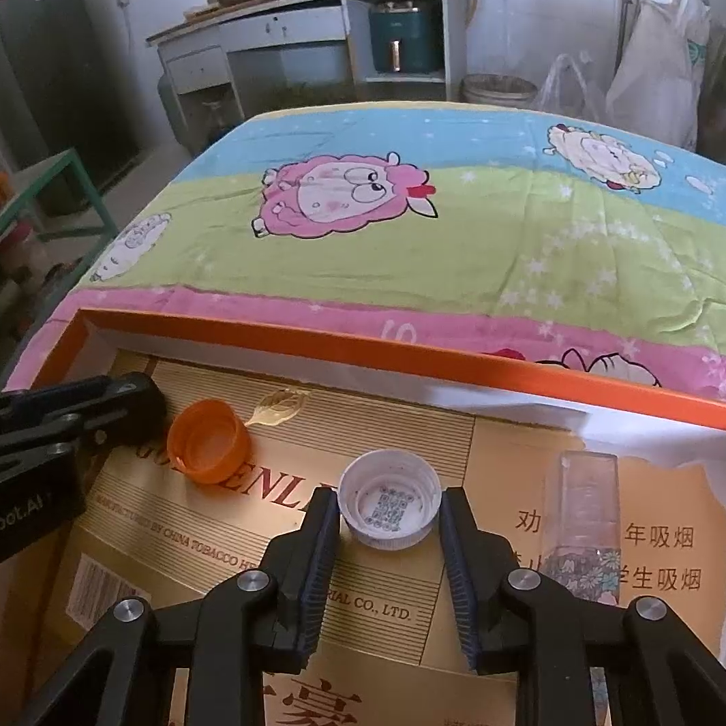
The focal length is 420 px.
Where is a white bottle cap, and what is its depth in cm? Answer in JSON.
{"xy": [390, 491], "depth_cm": 12.7}
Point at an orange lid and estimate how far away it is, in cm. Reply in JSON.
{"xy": [208, 436], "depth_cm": 14.5}
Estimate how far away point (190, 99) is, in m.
1.328
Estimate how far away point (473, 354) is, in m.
0.123
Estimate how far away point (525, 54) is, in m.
1.205
